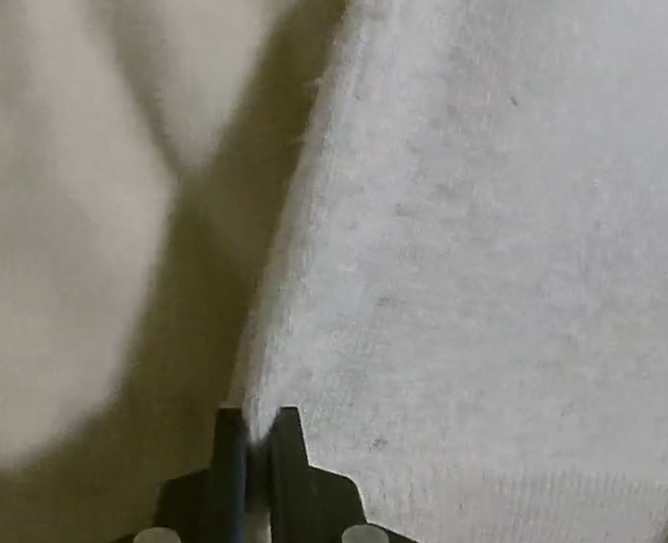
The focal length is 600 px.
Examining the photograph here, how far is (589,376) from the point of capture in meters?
0.17

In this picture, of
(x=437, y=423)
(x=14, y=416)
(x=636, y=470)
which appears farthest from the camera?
(x=636, y=470)

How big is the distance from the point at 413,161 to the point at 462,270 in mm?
31

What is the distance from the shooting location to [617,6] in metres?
0.18

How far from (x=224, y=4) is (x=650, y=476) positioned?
0.20 metres

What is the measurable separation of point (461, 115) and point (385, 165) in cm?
3.0

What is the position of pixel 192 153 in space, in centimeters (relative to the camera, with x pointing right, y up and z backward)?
(-3.4, 2.9, -14.1)

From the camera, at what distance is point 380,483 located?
0.15 m

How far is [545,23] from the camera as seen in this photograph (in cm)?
16.4

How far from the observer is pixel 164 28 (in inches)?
5.35

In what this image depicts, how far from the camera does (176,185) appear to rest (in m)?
0.14

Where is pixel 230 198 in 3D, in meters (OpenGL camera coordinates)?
(-0.026, 0.018, -0.145)

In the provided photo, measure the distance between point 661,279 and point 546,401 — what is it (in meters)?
0.06

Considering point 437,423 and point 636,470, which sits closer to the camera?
point 437,423

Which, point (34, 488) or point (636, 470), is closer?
point (34, 488)

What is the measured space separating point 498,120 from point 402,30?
1.53 inches

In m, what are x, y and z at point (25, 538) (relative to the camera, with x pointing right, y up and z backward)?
(-0.082, -0.074, -0.134)

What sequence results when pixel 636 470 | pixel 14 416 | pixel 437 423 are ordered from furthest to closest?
pixel 636 470
pixel 437 423
pixel 14 416

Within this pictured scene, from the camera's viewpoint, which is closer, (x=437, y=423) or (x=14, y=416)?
(x=14, y=416)

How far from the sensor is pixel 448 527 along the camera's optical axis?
156mm

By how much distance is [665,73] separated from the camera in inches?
7.33

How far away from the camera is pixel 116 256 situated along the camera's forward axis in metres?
0.14

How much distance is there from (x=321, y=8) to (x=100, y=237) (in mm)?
84
